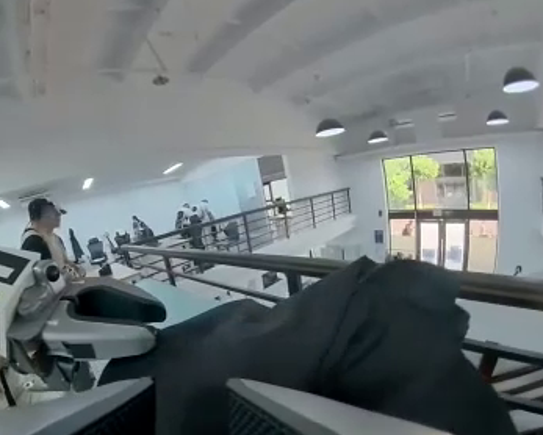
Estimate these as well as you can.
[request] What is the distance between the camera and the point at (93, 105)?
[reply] 8.9 ft
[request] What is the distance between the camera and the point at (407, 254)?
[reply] 23.7 ft
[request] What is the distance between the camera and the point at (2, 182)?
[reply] 6.0 ft
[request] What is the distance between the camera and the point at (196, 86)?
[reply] 12.8 ft
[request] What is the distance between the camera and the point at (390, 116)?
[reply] 19.0 ft
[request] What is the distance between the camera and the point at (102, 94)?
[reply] 9.1 ft
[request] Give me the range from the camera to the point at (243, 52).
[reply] 11.6 ft
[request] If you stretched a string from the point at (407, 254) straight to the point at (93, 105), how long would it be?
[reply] 27.7 ft
